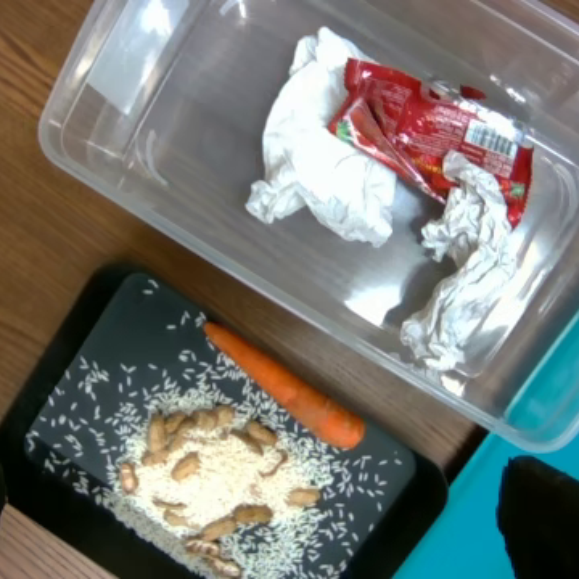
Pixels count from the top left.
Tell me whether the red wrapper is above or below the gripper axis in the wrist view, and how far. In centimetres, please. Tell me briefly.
The red wrapper is 2.7 centimetres up.

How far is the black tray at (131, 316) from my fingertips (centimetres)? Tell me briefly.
I estimate 29.1 centimetres.

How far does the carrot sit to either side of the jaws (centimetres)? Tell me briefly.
Just about 5.5 centimetres right.

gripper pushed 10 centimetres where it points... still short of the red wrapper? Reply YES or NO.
YES

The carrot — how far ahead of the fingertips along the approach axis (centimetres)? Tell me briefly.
Close to 20.0 centimetres.

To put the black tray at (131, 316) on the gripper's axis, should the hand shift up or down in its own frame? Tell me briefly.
You'd move down.

